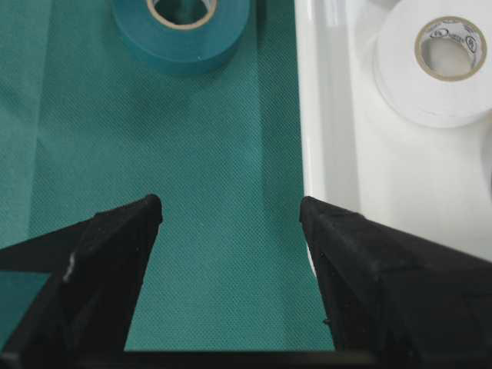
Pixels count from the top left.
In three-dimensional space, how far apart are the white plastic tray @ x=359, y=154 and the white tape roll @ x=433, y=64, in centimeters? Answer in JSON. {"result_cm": 6.7}
